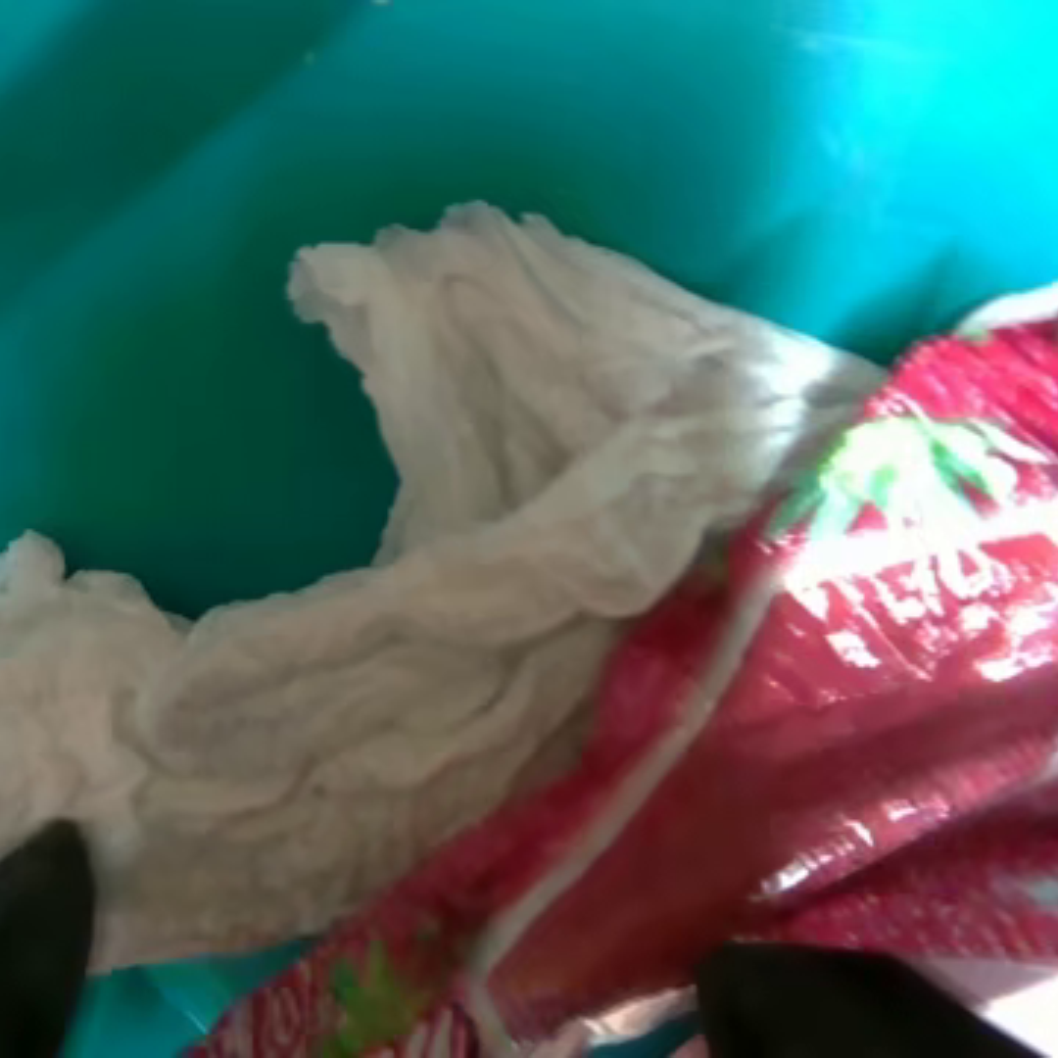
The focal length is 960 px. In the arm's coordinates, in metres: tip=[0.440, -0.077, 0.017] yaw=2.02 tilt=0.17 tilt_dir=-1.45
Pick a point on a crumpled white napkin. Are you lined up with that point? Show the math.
Crumpled white napkin: pixel (339, 648)
Spot straight below the gripper: (388, 870)
Gap right in the image ≈ -0.004 m
Gap up in the image ≈ 0.025 m
Image right, in the arm's axes = (cos(yaw), sin(yaw)) = (cos(2.02), sin(2.02)) = (-0.434, 0.901)
Image up, in the arm's axes = (-sin(yaw), cos(yaw)) = (-0.901, -0.434)
Move = gap right × image right + gap up × image up = -0.004 × (-0.434, 0.901) + 0.025 × (-0.901, -0.434) = (-0.021, -0.014) m
Goal = tip + move = (0.440, -0.077) + (-0.021, -0.014) = (0.419, -0.091) m
Length of the move = √((-0.021)² + (-0.014)²) = 0.025 m
Lined up (within 0.02 m)? 0.025 ≥ 0.02, so no
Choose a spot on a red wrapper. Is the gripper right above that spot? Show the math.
Red wrapper: pixel (983, 648)
Spot straight below the gripper: (388, 870)
Gap right in the image ≈ 0.044 m
Gap up in the image ≈ 0.036 m
Image right, in the arm's axes = (cos(yaw), sin(yaw)) = (cos(2.02), sin(2.02)) = (-0.434, 0.901)
Image up, in the arm's axes = (-sin(yaw), cos(yaw)) = (-0.901, -0.434)
Move = gap right × image right + gap up × image up = 0.044 × (-0.434, 0.901) + 0.036 × (-0.901, -0.434) = (-0.052, 0.024) m
Goal = tip + move = (0.440, -0.077) + (-0.052, 0.024) = (0.388, -0.053) m
Length of the move = √((-0.052)² + 0.024²) = 0.057 m
Lined up (within 0.02 m)? 0.057 ≥ 0.02, so no
